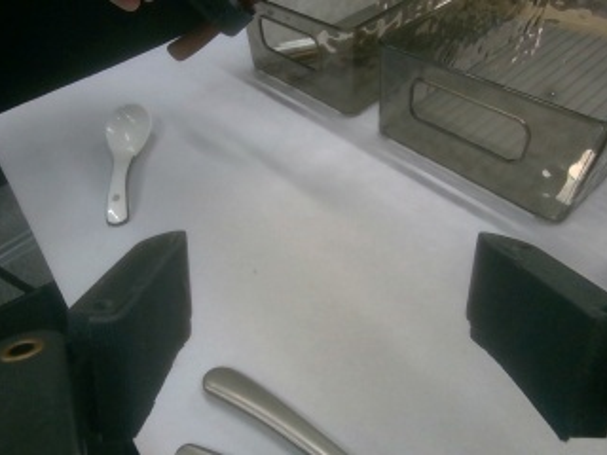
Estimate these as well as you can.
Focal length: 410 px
how far is the spot at (323, 378) from the spot at (224, 264) in real life
Give it in centimetres.
9.9 centimetres

Next: the spot at (323, 378) or the spot at (359, 76), which is closer to the camera?
the spot at (323, 378)

How far off is the spot at (55, 404) from the spot at (551, 182)? Give it in centimetres.
26.4 centimetres

From where the camera sits, does the spot at (65, 241) lie nearer than the spot at (55, 404)? (yes/no)
no

